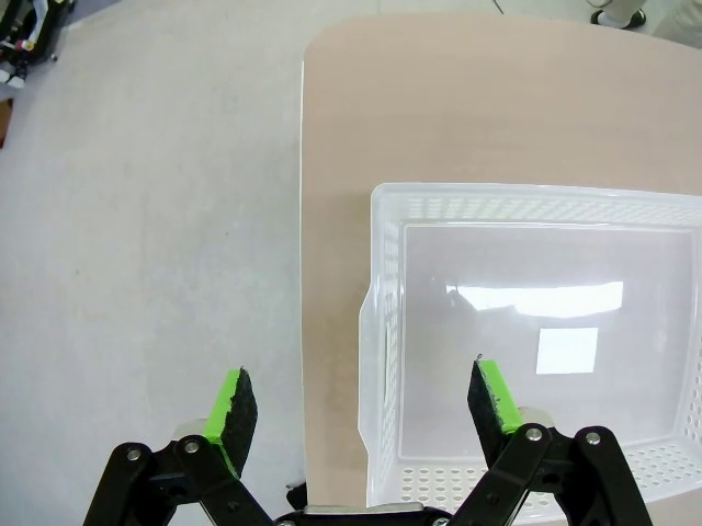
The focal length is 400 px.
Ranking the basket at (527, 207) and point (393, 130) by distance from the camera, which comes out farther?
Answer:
Point (393, 130) is the more distant one.
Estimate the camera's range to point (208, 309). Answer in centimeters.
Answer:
About 127 centimeters from the camera.
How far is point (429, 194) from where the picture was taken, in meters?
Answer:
The depth is 0.22 meters.
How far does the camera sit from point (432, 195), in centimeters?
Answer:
It's roughly 22 centimeters from the lens.
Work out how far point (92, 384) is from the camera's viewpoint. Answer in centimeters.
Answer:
Somewhere near 136 centimeters.
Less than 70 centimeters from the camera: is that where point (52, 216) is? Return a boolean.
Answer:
false
